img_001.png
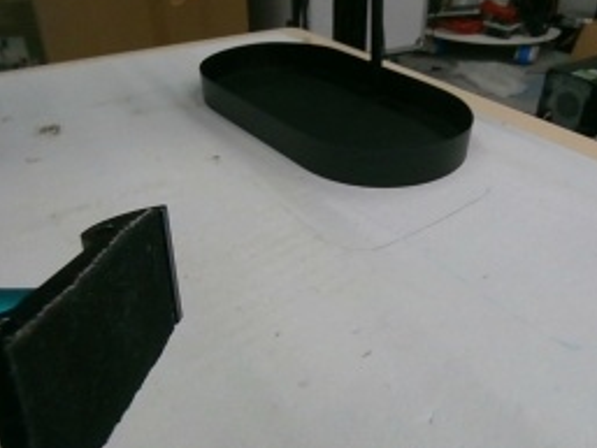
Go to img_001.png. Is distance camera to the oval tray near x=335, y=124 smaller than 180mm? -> No
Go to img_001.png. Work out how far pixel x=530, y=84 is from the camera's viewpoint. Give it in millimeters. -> 2388mm
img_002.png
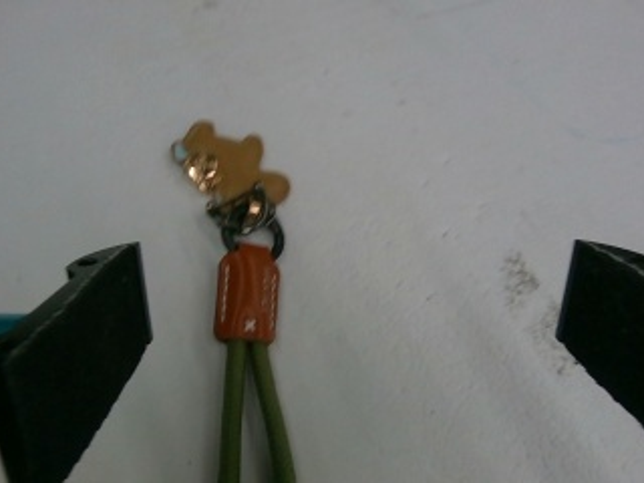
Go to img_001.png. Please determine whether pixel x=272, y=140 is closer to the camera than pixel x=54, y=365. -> No
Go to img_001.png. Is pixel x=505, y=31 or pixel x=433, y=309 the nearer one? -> Pixel x=433, y=309
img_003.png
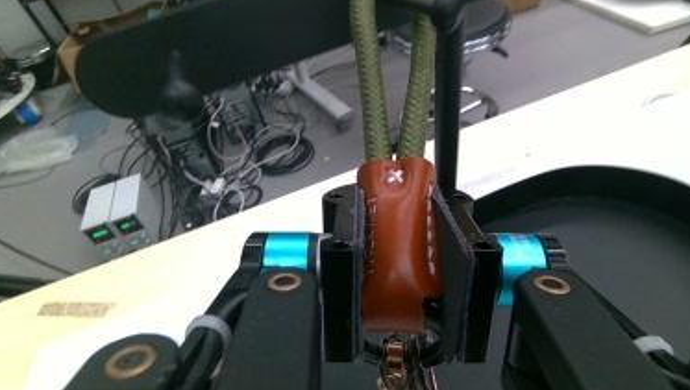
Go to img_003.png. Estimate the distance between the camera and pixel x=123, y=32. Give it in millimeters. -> 111mm
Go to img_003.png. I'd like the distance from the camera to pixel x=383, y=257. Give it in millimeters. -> 89mm
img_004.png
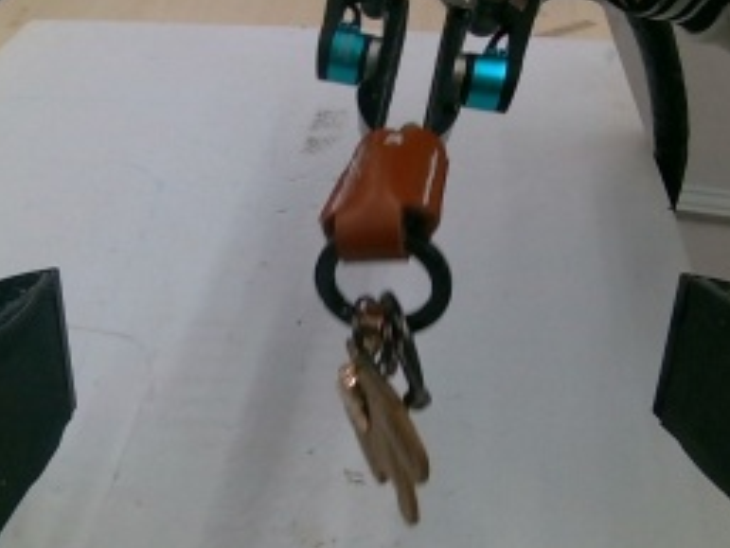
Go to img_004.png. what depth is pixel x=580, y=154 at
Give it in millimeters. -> 403mm
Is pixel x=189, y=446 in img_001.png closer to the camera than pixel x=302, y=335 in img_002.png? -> No
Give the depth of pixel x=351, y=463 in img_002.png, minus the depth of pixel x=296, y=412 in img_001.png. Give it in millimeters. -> -64mm
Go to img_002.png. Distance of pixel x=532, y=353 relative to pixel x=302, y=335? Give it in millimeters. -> 94mm
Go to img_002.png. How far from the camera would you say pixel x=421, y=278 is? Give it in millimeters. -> 189mm
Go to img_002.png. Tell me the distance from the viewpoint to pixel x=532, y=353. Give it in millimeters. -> 180mm
